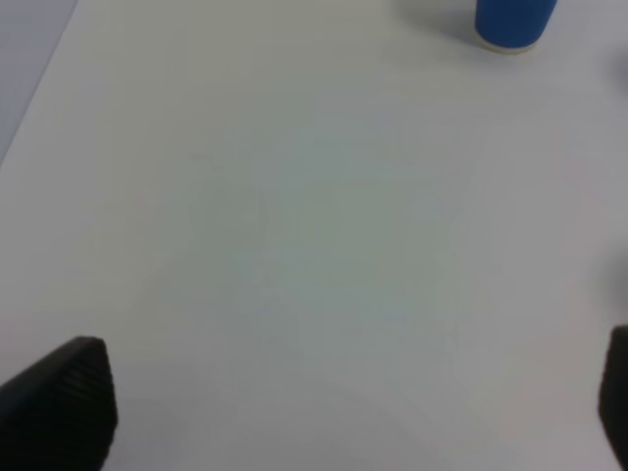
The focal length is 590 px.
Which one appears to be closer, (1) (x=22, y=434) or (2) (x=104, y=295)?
(1) (x=22, y=434)

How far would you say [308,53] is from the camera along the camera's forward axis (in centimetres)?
47.4

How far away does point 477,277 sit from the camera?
35.3cm

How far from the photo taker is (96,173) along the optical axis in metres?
0.409

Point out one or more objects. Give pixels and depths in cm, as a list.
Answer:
- blue-sleeved cup (513, 23): 43.1 cm

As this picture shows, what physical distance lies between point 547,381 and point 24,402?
11.05 inches

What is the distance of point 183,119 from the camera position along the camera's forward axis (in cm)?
43.8

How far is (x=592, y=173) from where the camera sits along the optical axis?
0.397 metres

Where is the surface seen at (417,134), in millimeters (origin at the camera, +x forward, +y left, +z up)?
(421, -69, 74)

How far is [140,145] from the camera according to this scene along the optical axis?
0.423 meters

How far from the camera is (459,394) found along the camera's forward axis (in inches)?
12.18

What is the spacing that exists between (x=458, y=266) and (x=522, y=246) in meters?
0.043

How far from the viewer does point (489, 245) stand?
36.6cm

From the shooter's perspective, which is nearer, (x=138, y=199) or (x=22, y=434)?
(x=22, y=434)

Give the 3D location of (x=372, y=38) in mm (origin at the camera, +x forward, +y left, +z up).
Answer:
(482, -43, 161)

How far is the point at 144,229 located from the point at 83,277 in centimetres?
4.7

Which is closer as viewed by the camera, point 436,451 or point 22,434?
point 22,434

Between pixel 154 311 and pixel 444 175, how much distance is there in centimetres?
20.6
